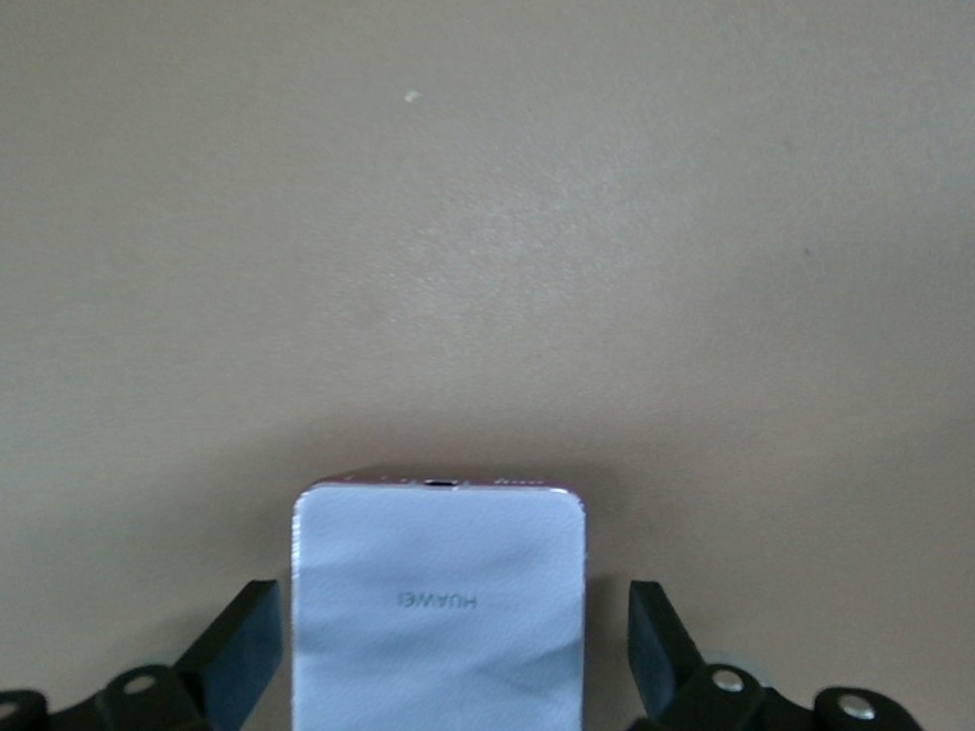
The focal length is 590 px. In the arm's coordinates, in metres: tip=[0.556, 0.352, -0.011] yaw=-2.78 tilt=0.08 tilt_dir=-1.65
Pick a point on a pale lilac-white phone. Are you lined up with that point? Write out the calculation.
Pale lilac-white phone: pixel (441, 611)
Where the gripper would land: (455, 595)
Gap right in the image ≈ -0.003 m
Gap up in the image ≈ 0.004 m
Image right, in the arm's axes = (cos(yaw), sin(yaw)) = (cos(-2.78), sin(-2.78)) = (-0.935, -0.354)
Image up, in the arm's axes = (-sin(yaw), cos(yaw)) = (0.354, -0.935)
Move = gap right × image right + gap up × image up = -0.003 × (-0.935, -0.354) + 0.004 × (0.354, -0.935) = (0.004, -0.003) m
Target = tip + move = (0.556, 0.352) + (0.004, -0.003) = (0.560, 0.349) m
Length of the move = √(0.004² + (-0.003)²) = 0.005 m
Lined up (within 0.02 m)? 0.005 < 0.02, so yes
